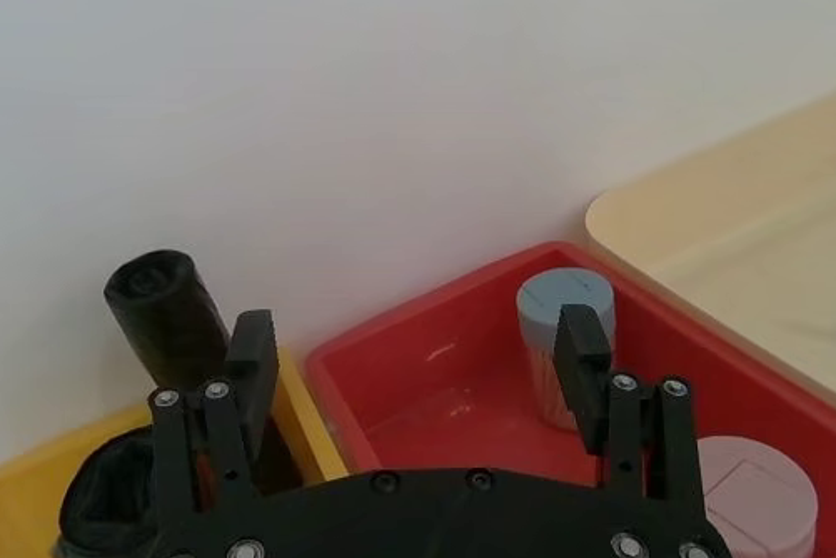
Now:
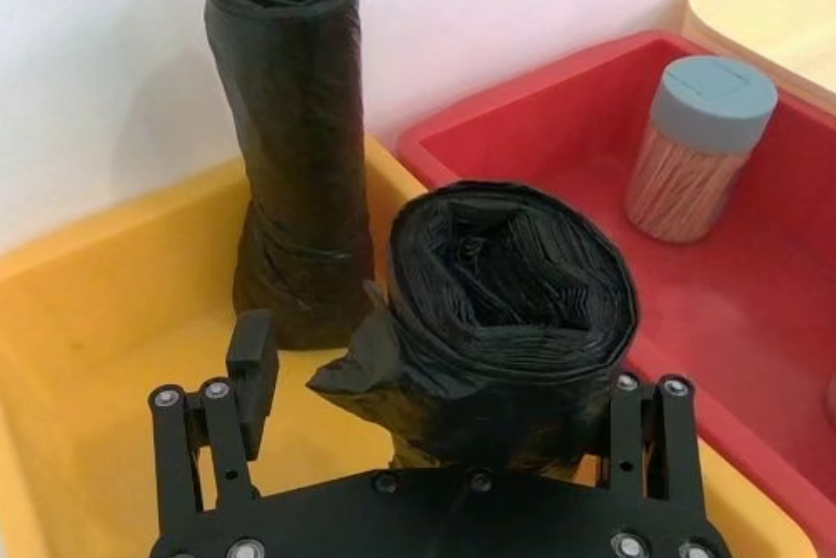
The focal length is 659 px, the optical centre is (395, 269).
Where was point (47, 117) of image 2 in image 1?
[35, 370]
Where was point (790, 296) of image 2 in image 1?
hidden
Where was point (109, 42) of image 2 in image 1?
[69, 319]
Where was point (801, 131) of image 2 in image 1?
[654, 326]
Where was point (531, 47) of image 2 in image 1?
[435, 269]
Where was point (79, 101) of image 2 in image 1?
[56, 357]
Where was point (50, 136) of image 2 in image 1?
[40, 381]
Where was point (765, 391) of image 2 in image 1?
out of view
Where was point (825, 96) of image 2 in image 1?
[671, 293]
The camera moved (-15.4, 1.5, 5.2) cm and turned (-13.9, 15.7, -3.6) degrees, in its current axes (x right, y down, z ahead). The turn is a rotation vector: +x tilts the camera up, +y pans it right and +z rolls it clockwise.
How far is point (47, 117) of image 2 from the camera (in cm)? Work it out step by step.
In image 1: (35, 370)
Lens distortion: small
With the camera's turn undone = (35, 370) rotated by (13.9, -15.7, 3.6) degrees = (-249, 178)
Parallax in x = -249 - 47 = -296 px
Pixels from centre = -249 - 395 = -644 px
Depth = (focal length * move right - pixels from centre * move ahead) / parallax = (659 * (-15.4) - (-644) * 5.2) / (-296) = (-10148.6 - (-3348.8)) / (-296) = -6799.8 / (-296) = 23.0 cm
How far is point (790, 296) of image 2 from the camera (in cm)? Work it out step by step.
In image 1: hidden, so can't triangulate
Depth by eye: about 32.0 cm
